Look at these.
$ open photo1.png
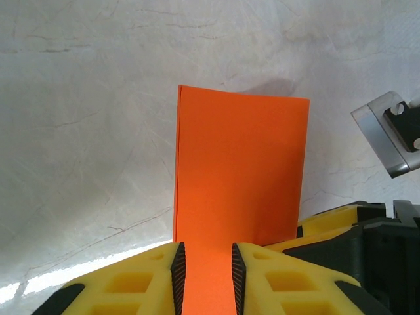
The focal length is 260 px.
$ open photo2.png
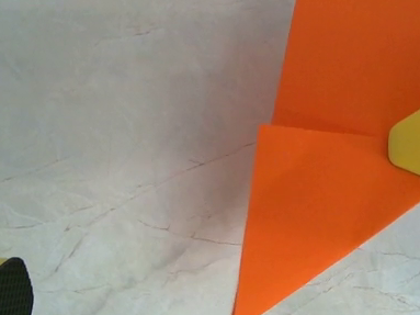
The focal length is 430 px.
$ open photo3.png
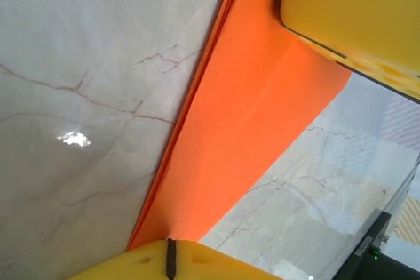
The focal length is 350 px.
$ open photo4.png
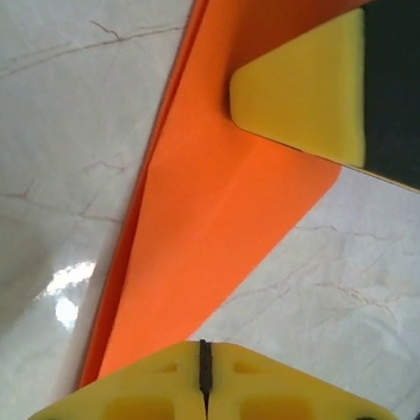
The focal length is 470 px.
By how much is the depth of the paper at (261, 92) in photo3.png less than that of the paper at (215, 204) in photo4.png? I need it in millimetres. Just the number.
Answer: 32
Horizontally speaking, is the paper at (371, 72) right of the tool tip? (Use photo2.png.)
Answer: yes
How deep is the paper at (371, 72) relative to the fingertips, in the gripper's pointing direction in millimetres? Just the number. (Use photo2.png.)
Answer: 107
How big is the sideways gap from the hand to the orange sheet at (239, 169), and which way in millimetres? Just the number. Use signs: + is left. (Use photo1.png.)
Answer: -20
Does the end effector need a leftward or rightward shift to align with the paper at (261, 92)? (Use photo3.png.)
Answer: right
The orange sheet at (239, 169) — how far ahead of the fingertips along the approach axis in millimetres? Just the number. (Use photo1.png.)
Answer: 70
